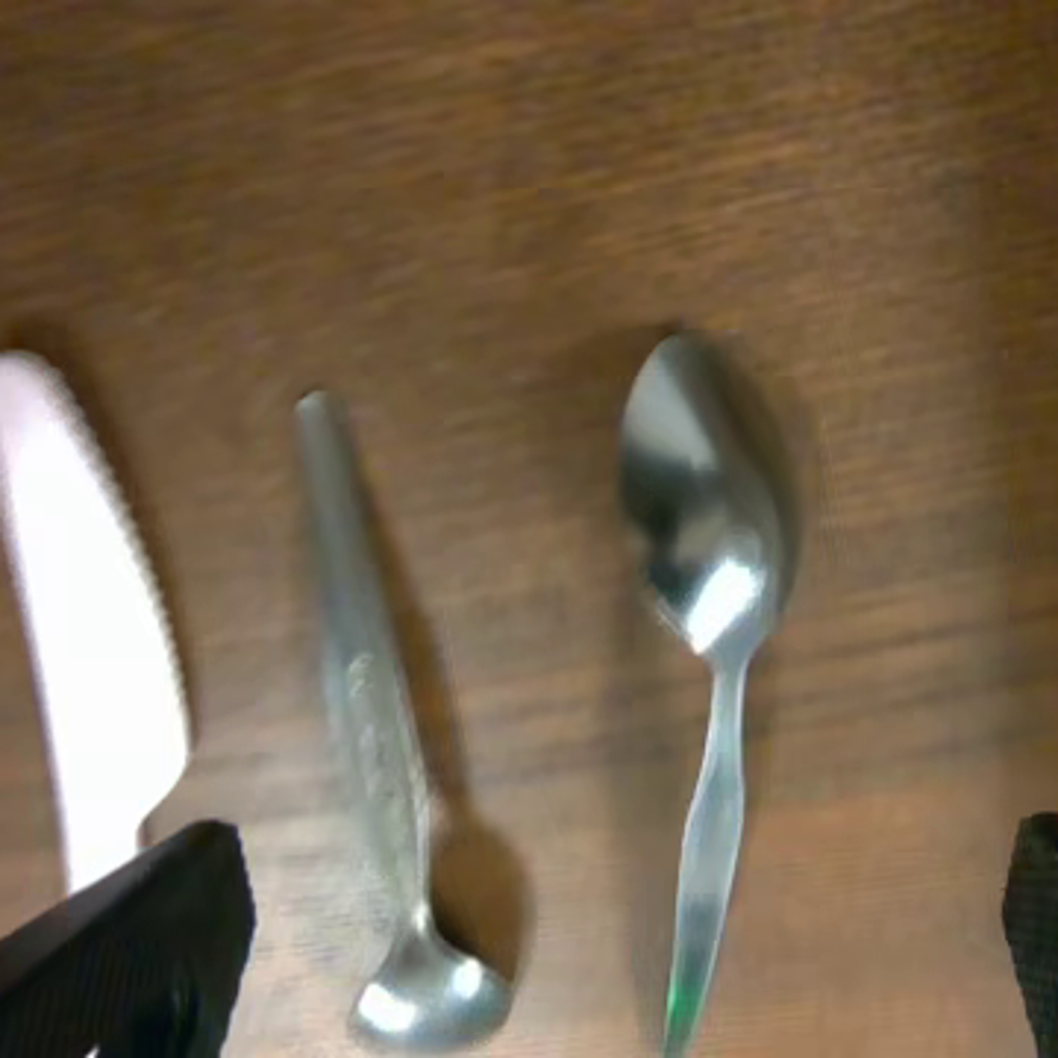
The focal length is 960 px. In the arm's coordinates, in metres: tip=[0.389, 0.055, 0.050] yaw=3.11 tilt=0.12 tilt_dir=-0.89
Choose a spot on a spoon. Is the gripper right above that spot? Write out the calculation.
Spoon: pixel (433, 1000)
Spot straight below the gripper: (659, 617)
Error right in the picture ≈ -0.040 m
Error up in the picture ≈ -0.082 m
Picture right, in the arm's axes = (cos(yaw), sin(yaw)) = (cos(3.11), sin(3.11)) = (-1.000, 0.032)
Picture up, in the arm's axes = (-sin(yaw), cos(yaw)) = (-0.032, -1.000)
Move = error right × picture right + error up × picture up = -0.040 × (-1.000, 0.032) + (-0.082) × (-0.032, -1.000) = (0.043, 0.081) m
Goal = tip + move = (0.389, 0.055) + (0.043, 0.081) = (0.432, 0.136) m
Distance to move = √(0.043² + 0.081²) = 0.092 m
Lined up (within 0.02 m)? 0.092 ≥ 0.02, so no
